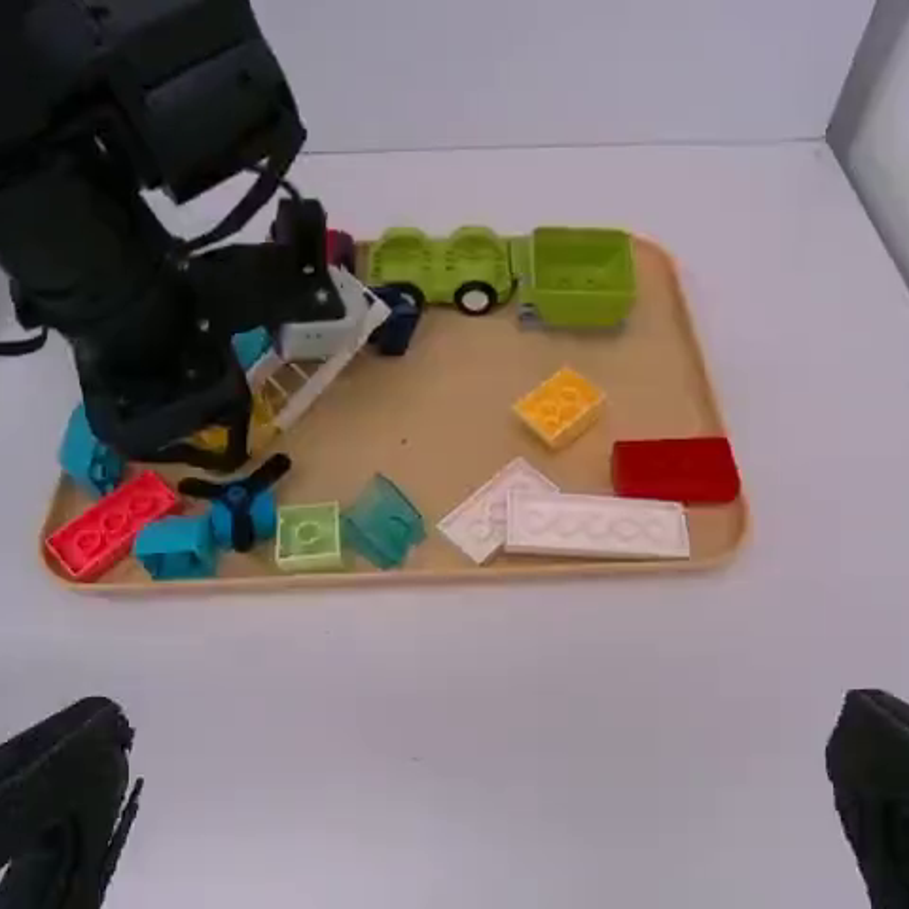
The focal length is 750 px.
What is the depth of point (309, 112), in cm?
59.9
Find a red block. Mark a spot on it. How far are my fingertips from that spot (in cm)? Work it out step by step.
Where the fingertips would meet: at (485, 735), depth ≈ 9.5 cm
Red block: at (101, 534), depth ≈ 39.3 cm
Forward = object depth - fingertip depth = 39.3 - 9.5 = 29.8 cm
Right of the fingertips ≈ -20.2 cm
Down from the fingertips ≈ 0.3 cm
Straight-line distance = √(forward² + right² + down²) = √(29.8² + (-20.2)² + 0.3²) = 36.0 cm
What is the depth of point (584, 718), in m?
0.351
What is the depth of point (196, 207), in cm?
58.1
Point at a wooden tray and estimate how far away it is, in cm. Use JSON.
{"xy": [425, 417], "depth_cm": 45.3}
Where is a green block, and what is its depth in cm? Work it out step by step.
Pixel: (307, 534)
Edge pixels: (278, 539), (340, 535)
Apparent size = √((340 - 278)² + (539 - 535)²) = 62 px
Real size ≈ 3.3 cm
Distance = focal length · real size / apparent size = 750 · 3.3 / 62 = 39.9 cm
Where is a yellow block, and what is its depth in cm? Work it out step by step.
Pixel: (559, 408)
Edge pixels: (540, 384), (585, 428)
Apparent size = √((585 - 540)² + (428 - 384)²) = 63 px
Real size ≈ 3.7 cm
Distance = focal length · real size / apparent size = 750 · 3.7 / 63 = 44.0 cm
